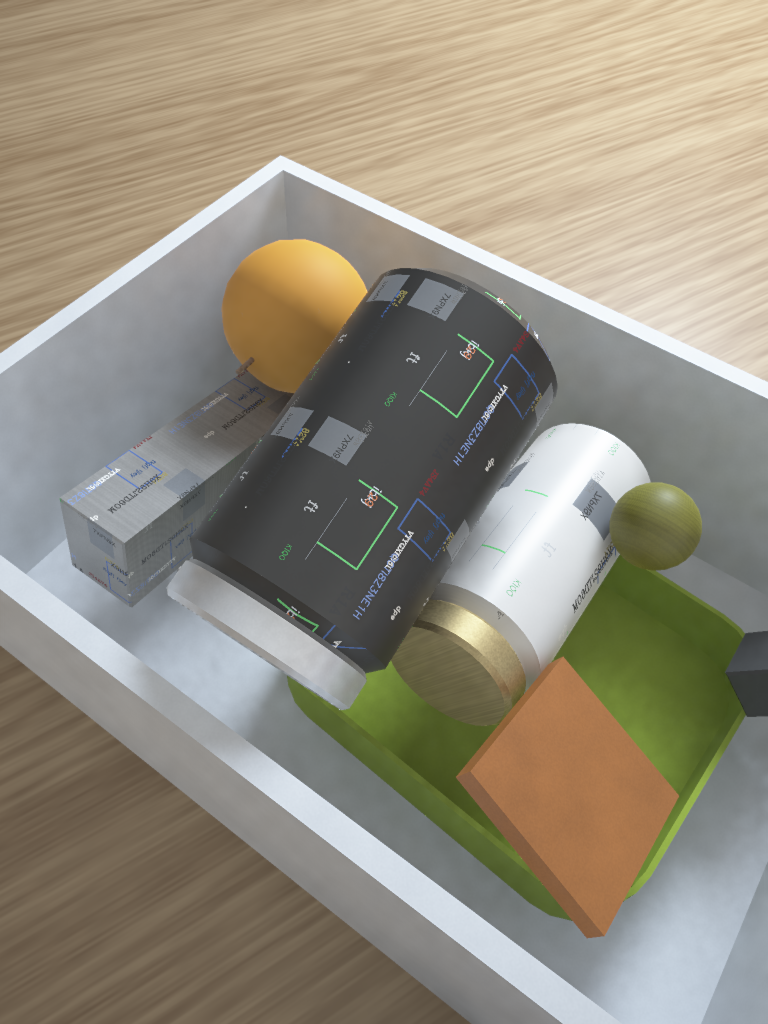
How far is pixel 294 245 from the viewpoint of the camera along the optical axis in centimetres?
36.5

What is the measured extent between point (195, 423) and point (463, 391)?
156 mm

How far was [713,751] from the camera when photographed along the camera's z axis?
0.356 metres

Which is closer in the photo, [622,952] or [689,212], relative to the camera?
[622,952]

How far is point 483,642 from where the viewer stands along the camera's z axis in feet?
0.971

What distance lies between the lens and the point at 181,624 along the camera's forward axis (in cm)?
40.9

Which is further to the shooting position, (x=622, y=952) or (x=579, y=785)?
(x=622, y=952)

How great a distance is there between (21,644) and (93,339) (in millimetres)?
139

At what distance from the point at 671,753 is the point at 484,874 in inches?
4.05

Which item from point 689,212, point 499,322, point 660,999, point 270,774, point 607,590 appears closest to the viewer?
point 270,774

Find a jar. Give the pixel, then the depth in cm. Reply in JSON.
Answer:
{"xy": [370, 480], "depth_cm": 26.2}

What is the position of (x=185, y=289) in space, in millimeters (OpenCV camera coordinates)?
(-99, -111, 414)

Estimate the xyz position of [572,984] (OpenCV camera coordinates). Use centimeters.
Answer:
(7.4, 18.6, 32.7)

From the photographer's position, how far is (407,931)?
0.265 meters

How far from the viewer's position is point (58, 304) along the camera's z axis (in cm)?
54.0

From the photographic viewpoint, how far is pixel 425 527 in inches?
10.62

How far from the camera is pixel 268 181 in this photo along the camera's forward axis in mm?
425

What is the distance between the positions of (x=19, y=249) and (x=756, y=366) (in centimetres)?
49.9
